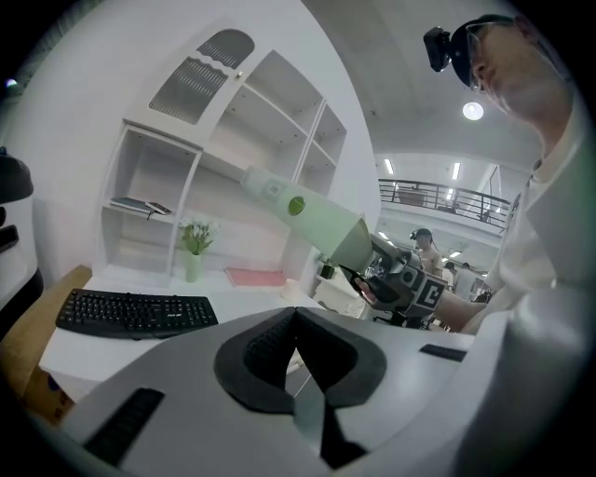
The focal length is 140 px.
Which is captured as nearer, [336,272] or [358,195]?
[336,272]

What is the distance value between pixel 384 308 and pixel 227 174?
0.748 meters

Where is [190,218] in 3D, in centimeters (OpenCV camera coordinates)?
(-40.0, -8.1, 46.6)

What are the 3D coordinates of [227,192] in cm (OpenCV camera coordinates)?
(-34.6, -24.3, 66.7)

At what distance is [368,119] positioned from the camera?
3.645 m

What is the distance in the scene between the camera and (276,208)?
0.741 feet

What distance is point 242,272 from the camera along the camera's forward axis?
0.784 m

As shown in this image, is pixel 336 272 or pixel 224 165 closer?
pixel 224 165

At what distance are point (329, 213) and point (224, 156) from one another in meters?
0.463

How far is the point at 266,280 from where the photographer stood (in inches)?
31.34

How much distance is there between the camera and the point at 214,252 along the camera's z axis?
69.5cm

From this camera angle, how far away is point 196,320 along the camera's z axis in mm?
309

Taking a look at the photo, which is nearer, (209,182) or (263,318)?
(263,318)

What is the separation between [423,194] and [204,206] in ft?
17.309

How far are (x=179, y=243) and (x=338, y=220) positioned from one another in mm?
708

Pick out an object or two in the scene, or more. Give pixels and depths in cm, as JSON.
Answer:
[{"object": "folder", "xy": [306, 210], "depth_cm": 18.1}]

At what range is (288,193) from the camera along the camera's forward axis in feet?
0.695

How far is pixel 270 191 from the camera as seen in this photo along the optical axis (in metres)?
0.244
